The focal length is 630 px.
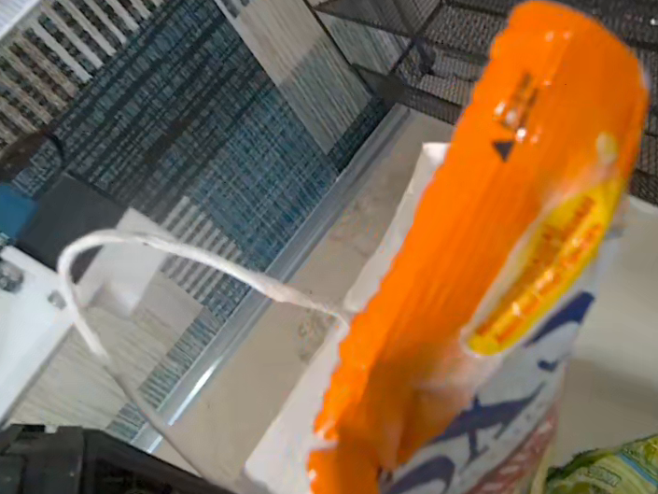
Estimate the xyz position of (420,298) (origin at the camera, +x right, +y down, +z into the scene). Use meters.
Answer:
(0.012, 0.006, 0.084)

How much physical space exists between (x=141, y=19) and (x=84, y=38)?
0.168ft

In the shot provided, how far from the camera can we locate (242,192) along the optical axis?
0.68m

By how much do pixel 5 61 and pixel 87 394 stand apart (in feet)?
1.04

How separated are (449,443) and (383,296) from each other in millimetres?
26

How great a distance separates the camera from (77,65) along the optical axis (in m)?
0.52

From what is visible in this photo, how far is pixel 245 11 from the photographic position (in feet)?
1.96

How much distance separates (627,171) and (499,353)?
31 millimetres

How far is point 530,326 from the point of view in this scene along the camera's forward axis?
9.4 centimetres

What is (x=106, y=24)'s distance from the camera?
20.69 inches

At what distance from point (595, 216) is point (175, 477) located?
174mm

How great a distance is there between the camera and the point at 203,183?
2.104ft

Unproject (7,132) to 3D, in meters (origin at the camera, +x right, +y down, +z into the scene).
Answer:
(-0.261, -0.089, 0.513)

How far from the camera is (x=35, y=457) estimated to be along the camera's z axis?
0.595ft

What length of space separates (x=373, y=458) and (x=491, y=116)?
0.148 feet

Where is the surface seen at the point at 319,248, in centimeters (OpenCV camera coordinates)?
(-0.9, -0.1, 64.1)

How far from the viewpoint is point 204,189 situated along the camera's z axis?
2.119 feet

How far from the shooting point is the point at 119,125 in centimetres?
56.6
